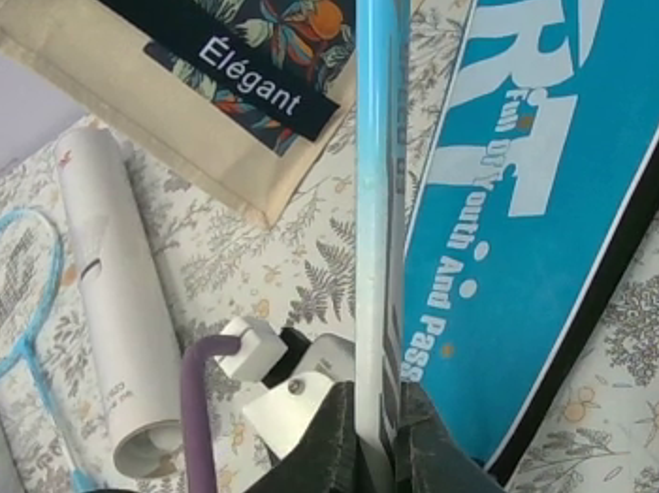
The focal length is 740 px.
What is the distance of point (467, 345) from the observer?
1.359 ft

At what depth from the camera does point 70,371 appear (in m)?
0.71

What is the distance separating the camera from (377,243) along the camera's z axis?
102mm

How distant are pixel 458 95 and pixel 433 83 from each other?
0.05m

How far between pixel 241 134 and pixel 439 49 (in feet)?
0.53

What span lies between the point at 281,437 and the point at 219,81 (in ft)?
1.15

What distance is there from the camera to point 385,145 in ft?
0.33

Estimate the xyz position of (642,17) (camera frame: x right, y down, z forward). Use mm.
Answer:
(185, -135, 432)

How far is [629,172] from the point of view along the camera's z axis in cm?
39.0

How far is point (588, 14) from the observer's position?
464 millimetres

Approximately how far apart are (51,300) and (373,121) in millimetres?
756

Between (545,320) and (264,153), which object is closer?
(545,320)

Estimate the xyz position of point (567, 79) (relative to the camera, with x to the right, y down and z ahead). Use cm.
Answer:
(14.6, -10.2, 45.1)

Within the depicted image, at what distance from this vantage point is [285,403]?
0.25 meters

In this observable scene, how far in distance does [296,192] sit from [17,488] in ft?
1.22

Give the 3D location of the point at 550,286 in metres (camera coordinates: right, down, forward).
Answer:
(0.120, 0.022, 0.393)

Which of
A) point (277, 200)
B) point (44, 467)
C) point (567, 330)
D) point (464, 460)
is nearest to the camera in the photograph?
point (464, 460)

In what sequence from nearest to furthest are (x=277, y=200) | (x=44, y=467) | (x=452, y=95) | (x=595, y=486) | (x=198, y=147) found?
(x=595, y=486) < (x=452, y=95) < (x=198, y=147) < (x=277, y=200) < (x=44, y=467)

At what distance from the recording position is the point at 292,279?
56.2 cm

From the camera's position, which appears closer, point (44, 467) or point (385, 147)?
point (385, 147)

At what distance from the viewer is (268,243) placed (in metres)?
0.60

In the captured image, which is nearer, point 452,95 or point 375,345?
point 375,345

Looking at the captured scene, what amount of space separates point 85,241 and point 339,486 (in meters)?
0.60
